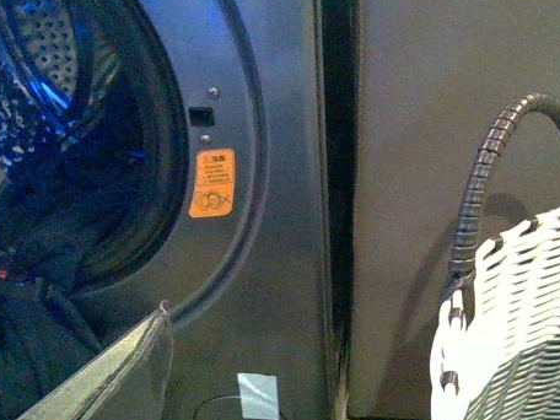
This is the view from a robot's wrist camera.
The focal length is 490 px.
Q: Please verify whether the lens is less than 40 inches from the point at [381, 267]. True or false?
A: True.
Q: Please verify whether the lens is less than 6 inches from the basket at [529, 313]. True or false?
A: False.
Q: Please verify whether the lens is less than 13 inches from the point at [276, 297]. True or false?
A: False.
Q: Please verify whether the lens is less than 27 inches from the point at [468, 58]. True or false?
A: True.
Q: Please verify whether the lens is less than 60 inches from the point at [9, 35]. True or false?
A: True.
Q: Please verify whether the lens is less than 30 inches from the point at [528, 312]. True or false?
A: True.
